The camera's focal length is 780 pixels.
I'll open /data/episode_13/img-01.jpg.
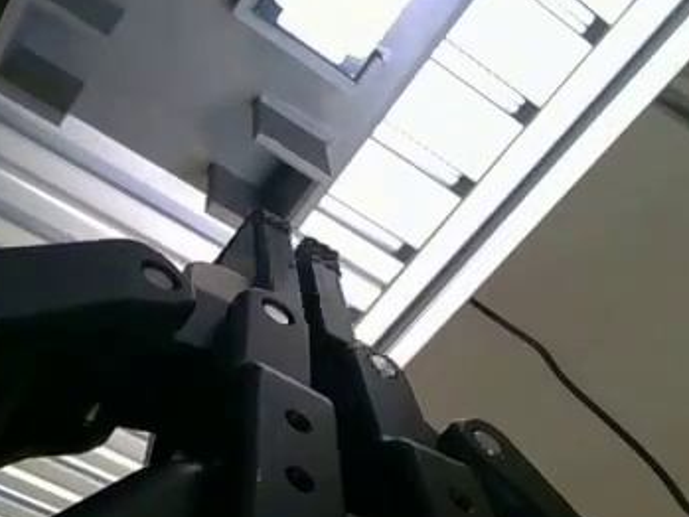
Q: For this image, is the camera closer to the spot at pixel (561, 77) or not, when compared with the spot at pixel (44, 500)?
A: Yes.
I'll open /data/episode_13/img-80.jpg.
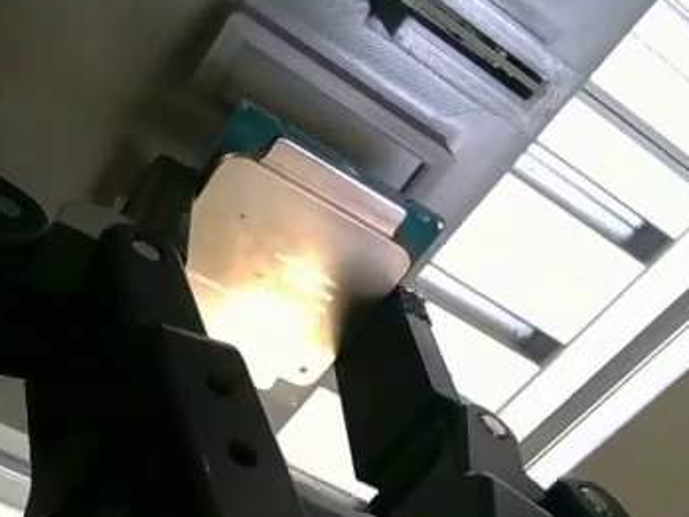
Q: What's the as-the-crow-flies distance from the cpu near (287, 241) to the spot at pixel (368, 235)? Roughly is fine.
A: In the real scene, the cpu near (287, 241) and the spot at pixel (368, 235) are separated by 15 mm, point to point.
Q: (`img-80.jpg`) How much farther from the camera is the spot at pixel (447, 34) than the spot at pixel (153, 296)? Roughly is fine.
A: Taking the spot at pixel (153, 296) as the reference, the spot at pixel (447, 34) is farther away by 51 mm.
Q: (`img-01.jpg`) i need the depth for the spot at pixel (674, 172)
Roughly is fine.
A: The z-distance from the camera to the spot at pixel (674, 172) is 1297 mm.
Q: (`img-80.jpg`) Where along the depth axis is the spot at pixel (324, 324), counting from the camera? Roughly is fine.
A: The z-distance from the camera to the spot at pixel (324, 324) is 152 mm.
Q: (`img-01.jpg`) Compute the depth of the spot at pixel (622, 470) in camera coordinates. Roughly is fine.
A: The image puts the spot at pixel (622, 470) at a depth of 1622 mm.
